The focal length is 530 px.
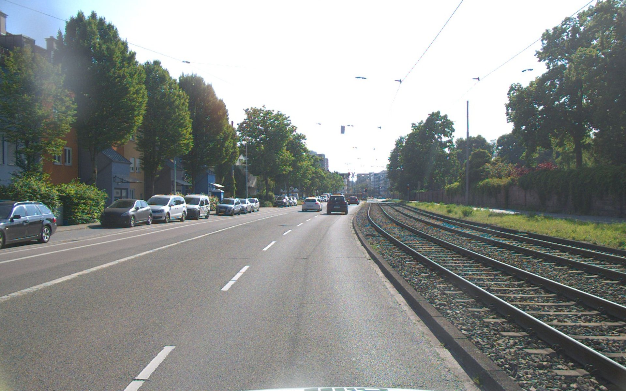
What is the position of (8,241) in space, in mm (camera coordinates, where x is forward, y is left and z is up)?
(17718, 10408, -1596)

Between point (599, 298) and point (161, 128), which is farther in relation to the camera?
point (161, 128)

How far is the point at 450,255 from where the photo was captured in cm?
1409

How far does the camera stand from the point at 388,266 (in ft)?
35.8

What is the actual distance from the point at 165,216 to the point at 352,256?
74.8 ft

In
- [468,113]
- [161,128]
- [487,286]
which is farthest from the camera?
[468,113]

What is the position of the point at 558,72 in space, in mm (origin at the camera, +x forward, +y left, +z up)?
(43037, -19618, 9336)

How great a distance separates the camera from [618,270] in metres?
11.1

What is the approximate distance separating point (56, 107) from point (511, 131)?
1402 inches

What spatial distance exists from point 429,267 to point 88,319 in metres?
6.99

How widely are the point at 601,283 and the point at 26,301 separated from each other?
914cm

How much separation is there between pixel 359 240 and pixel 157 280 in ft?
32.3

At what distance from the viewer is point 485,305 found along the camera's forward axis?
7409 mm

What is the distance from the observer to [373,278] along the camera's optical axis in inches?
386

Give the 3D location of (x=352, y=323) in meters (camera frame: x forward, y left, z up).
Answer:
(6.33, -0.41, -1.51)

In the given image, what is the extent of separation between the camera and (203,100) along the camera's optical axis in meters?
54.8

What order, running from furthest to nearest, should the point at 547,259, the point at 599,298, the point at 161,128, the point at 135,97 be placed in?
the point at 161,128 > the point at 135,97 > the point at 547,259 > the point at 599,298

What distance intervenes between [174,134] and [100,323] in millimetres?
39083

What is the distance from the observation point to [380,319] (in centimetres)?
653

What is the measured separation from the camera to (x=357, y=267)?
11.1 meters

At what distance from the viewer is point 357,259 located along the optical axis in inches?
502

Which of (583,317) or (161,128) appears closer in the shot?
(583,317)

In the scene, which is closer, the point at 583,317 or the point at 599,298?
the point at 583,317
